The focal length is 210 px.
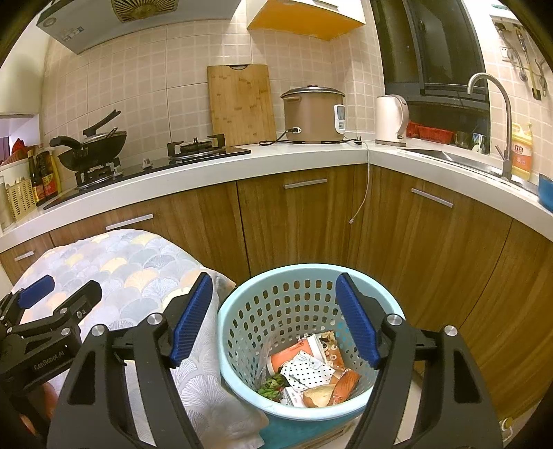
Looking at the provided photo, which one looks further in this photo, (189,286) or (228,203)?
(228,203)

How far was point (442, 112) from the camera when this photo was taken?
737 mm

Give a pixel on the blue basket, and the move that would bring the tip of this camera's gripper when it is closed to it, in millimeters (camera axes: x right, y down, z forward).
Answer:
[241,304], offset (-55, 91, 195)

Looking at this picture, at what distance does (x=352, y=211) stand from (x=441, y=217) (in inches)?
13.08

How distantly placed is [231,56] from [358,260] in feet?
3.818

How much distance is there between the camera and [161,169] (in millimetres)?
500

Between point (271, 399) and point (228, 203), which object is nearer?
point (271, 399)

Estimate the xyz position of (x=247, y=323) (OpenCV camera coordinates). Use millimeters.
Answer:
(-47, 167, 337)

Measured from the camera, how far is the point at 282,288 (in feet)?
1.243

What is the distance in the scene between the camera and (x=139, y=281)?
0.272m

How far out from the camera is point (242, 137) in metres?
0.965

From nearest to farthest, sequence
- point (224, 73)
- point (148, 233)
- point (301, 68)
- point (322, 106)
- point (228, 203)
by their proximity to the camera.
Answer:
point (148, 233) → point (228, 203) → point (322, 106) → point (224, 73) → point (301, 68)

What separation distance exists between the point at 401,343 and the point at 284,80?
1.240m

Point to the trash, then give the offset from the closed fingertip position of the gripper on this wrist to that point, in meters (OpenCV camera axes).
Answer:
(307, 370), offset (0.058, 0.234, 0.200)

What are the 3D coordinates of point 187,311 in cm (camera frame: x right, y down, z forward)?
(-3.9, 3.8, 8.2)

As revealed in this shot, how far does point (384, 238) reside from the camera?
2.221 feet

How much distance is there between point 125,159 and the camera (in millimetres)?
828

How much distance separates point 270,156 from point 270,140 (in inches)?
21.44

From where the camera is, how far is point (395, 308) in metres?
0.259
